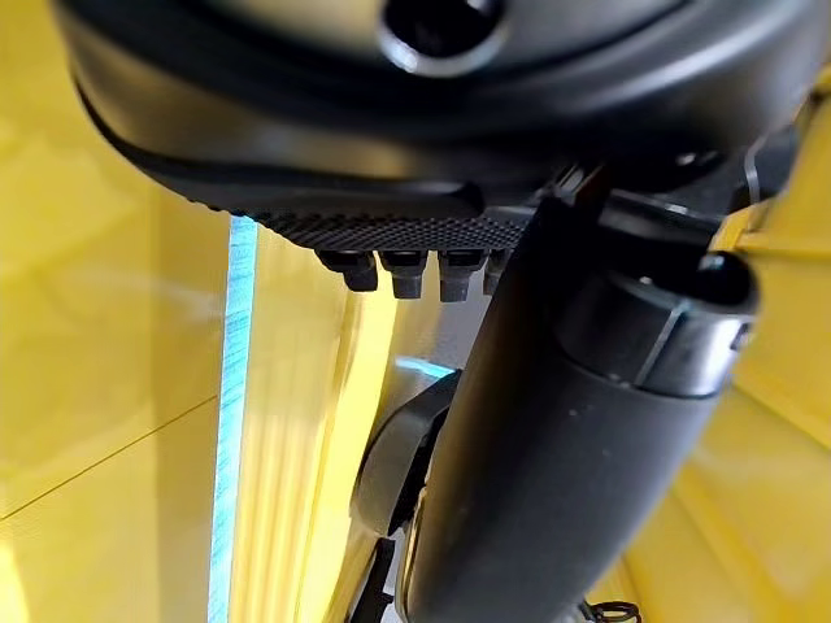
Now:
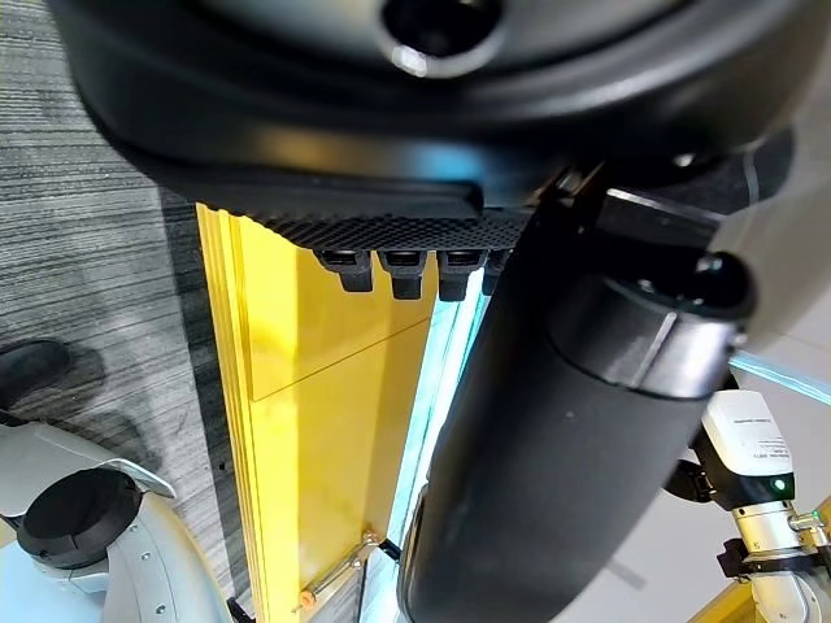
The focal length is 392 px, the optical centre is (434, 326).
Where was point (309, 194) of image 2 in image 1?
on the gripper
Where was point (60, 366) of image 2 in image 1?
out of view
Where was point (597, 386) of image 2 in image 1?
on the gripper
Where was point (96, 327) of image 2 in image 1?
out of view
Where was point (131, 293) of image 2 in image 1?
out of view
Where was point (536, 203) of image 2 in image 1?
on the gripper
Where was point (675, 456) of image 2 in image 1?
on the gripper
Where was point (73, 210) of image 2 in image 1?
out of view
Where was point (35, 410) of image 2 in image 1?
out of view
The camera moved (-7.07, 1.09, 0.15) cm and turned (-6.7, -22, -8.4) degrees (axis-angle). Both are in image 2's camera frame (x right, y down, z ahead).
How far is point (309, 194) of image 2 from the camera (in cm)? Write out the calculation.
Match in image 1: it moves with the camera, so can't triangulate
Estimated depth ≈ 6.2 cm
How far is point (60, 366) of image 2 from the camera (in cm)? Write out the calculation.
Match in image 1: out of view, so can't triangulate
Estimated depth ≈ 58.9 cm
